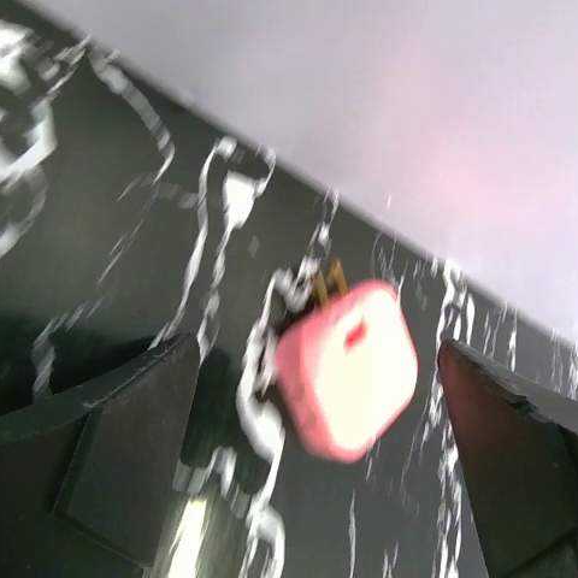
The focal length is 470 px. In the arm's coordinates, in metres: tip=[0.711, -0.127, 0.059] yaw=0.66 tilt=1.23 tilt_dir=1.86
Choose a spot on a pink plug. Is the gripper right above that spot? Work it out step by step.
Pink plug: pixel (346, 360)
Where the gripper would land: (251, 358)
Error right in the image ≈ 0.033 m
Error up in the image ≈ 0.001 m
Image right, in the arm's axes = (cos(yaw), sin(yaw)) = (cos(0.66), sin(0.66)) = (0.790, 0.613)
Image up, in the arm's axes = (-sin(yaw), cos(yaw)) = (-0.613, 0.790)
Move = error right * image right + error up * image up = 0.033 * (0.790, 0.613) + 0.001 * (-0.613, 0.790) = (0.025, 0.021) m
Target = tip + move = (0.711, -0.127) + (0.025, 0.021) = (0.736, -0.106) m
Length of the move = sqrt(0.025^2 + 0.021^2) = 0.033 m
Lined up (within 0.02 m)? 0.033 >= 0.02, so no
